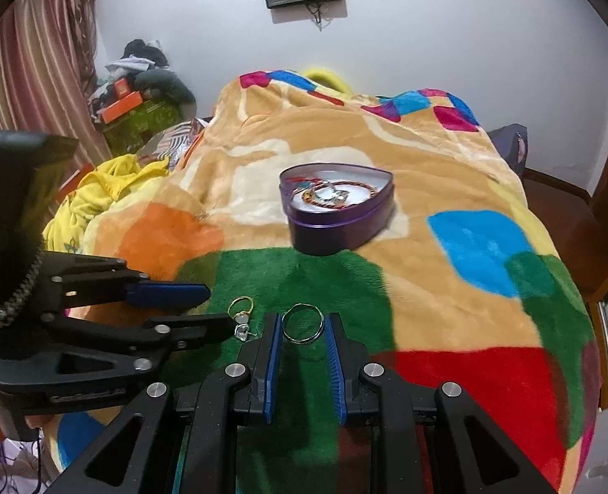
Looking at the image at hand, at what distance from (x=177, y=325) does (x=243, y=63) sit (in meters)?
1.66

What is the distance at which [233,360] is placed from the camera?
0.13 metres

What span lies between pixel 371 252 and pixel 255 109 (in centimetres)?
55.4

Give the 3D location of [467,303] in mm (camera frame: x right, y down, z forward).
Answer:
(100, 33, 132)

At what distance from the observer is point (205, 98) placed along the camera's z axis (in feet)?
4.84

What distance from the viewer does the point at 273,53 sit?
3.863 ft

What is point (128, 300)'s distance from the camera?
13.2 cm

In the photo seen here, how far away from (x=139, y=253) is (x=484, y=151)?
2.150 feet

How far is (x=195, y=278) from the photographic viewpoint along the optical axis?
0.18 metres

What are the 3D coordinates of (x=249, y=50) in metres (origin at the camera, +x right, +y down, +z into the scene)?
(-0.316, -1.177, 1.177)

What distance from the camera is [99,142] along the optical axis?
51.14 inches

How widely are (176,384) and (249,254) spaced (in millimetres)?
109

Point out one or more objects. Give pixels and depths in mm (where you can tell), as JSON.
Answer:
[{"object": "gold ring", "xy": [241, 305]}, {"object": "purple heart-shaped tin", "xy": [336, 216], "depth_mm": 167}, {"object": "silver hoop ring", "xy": [302, 328]}]

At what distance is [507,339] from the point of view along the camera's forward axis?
0.11 m

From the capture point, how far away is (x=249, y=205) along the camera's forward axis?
249mm

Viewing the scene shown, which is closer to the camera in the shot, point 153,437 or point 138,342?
point 153,437

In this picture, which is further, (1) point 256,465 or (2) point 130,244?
(2) point 130,244

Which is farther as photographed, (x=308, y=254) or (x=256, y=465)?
(x=308, y=254)
